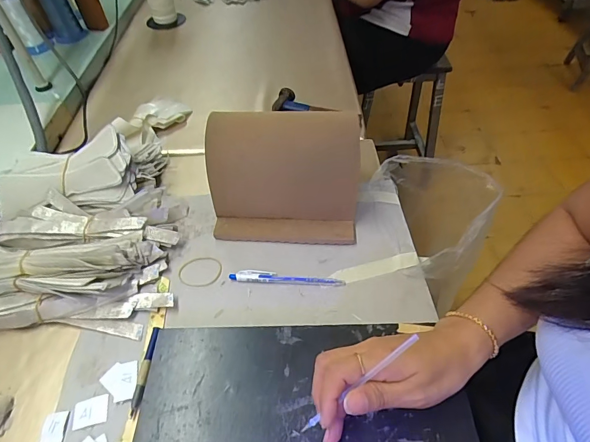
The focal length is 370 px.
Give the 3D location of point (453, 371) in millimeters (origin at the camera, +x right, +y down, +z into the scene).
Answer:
(126, 119, 293)

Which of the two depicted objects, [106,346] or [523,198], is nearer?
[106,346]

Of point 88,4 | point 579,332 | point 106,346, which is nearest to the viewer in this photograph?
point 579,332

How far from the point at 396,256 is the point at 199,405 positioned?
276 millimetres

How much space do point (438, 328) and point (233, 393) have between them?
0.199 metres

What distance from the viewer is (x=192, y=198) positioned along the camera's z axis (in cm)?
53.8

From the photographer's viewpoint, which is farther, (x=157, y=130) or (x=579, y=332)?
(x=157, y=130)

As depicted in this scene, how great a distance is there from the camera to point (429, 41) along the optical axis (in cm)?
105.4

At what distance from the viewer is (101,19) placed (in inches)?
32.95

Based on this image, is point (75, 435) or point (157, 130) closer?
point (75, 435)

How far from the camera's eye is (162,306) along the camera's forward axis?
16.85 inches

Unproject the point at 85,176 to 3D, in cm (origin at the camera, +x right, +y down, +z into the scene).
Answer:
(-28.4, -6.0, 50.2)

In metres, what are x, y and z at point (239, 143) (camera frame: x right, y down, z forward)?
(-0.066, -0.093, 0.445)

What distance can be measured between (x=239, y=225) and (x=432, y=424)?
0.311m

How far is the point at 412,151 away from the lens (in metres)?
1.516

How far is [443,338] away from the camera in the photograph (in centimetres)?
31.3

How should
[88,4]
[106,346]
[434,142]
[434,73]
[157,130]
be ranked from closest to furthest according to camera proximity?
[106,346] → [157,130] → [88,4] → [434,73] → [434,142]

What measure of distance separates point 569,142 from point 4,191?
6.529 feet

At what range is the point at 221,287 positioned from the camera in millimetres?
448

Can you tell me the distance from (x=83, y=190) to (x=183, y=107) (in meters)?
0.249

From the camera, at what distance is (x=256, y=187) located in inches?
18.83

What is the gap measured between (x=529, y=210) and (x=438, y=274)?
1.231 m

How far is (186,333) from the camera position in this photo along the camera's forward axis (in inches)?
15.39
